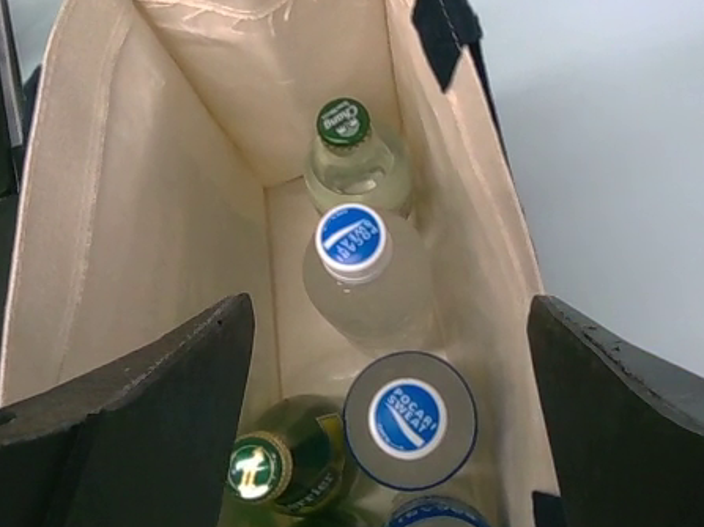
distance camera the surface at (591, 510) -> 10.4 cm
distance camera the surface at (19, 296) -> 21.4 cm
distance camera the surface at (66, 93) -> 24.4 cm
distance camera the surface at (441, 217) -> 33.3 cm
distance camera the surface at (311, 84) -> 32.4 cm
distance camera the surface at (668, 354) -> 41.8 cm
